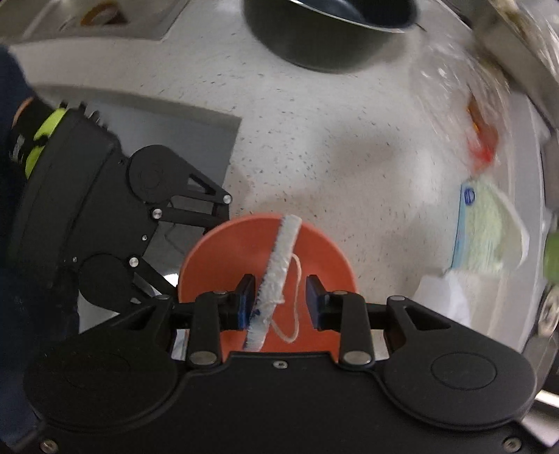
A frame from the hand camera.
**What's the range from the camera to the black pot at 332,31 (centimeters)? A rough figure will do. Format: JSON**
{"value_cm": 19}

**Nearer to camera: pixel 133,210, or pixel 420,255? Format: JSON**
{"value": "pixel 133,210"}

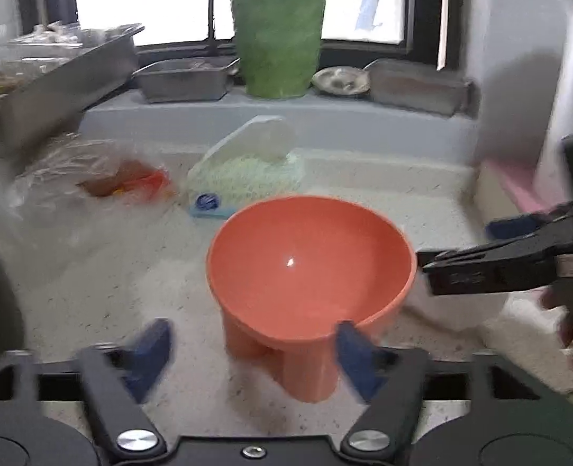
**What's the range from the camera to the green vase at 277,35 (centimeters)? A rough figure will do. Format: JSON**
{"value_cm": 42}

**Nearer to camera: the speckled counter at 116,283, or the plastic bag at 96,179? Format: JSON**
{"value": "speckled counter"}

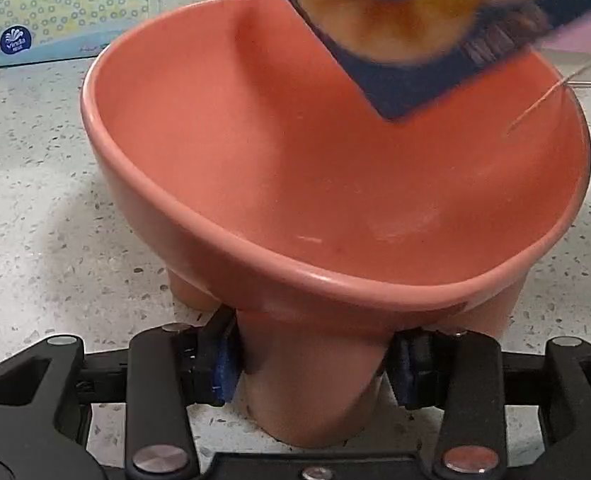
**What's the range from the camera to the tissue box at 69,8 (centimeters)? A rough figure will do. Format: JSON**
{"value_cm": 32}

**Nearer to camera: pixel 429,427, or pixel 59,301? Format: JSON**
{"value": "pixel 429,427"}

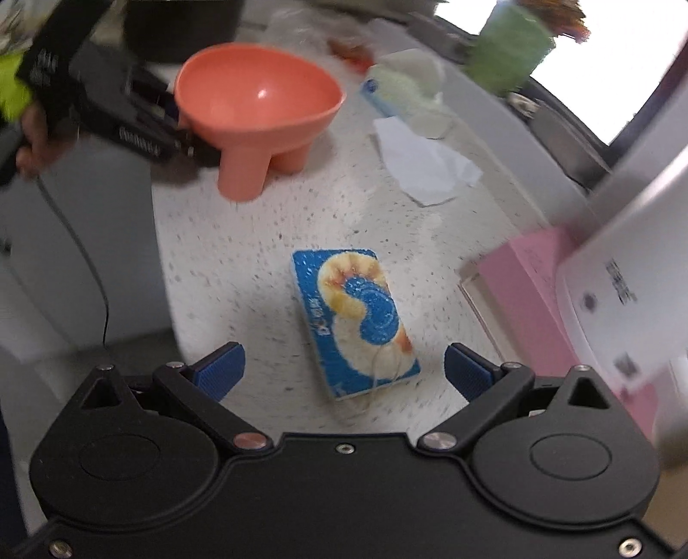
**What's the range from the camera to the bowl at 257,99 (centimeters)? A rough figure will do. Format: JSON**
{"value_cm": 27}

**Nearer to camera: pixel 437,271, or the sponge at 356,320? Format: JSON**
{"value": "sponge at 356,320"}

